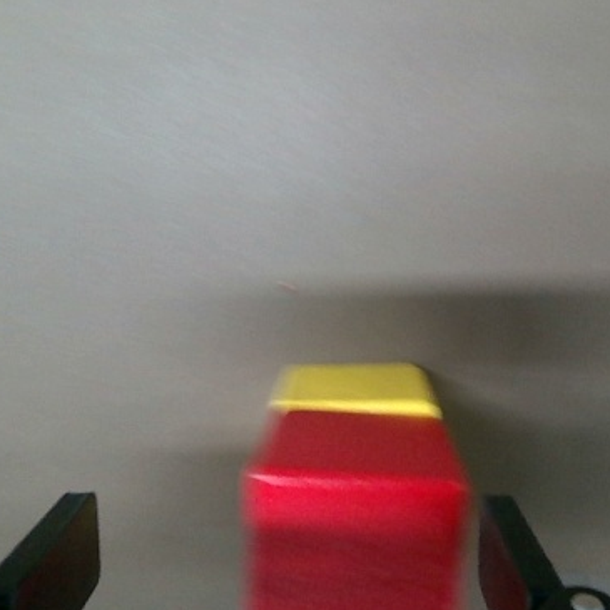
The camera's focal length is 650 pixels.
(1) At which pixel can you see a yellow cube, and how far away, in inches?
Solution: 355,388, 8.5 inches
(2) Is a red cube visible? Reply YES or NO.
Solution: YES
